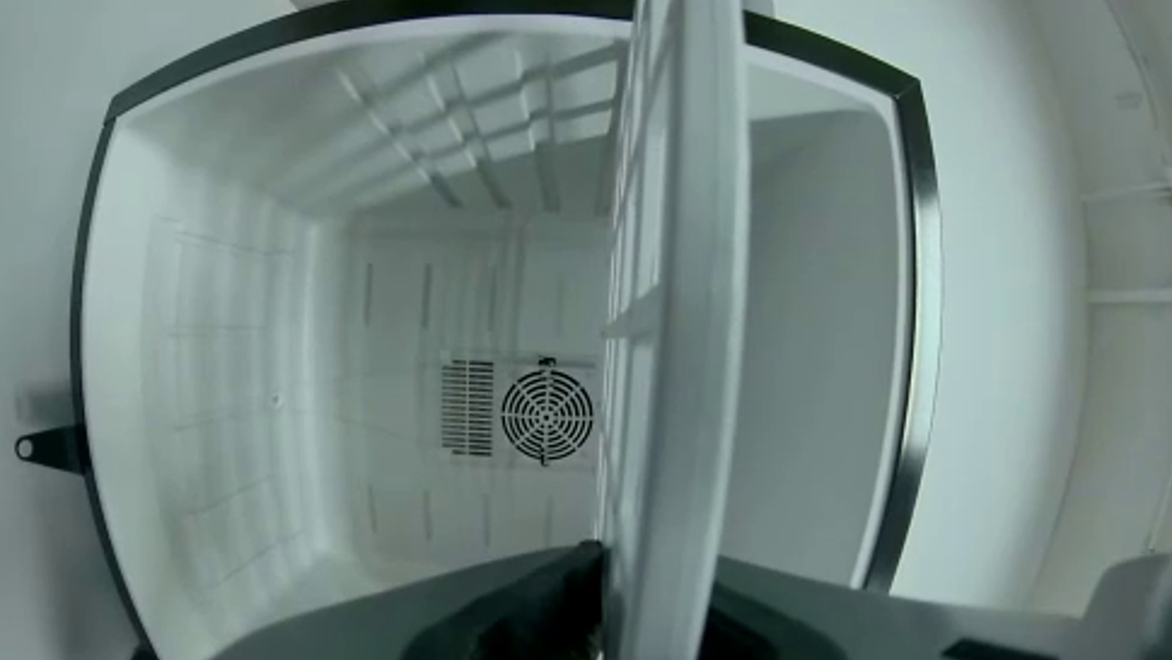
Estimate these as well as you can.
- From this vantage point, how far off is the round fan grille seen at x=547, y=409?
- approximately 0.323 metres
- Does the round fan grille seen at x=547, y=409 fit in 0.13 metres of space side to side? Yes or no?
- yes
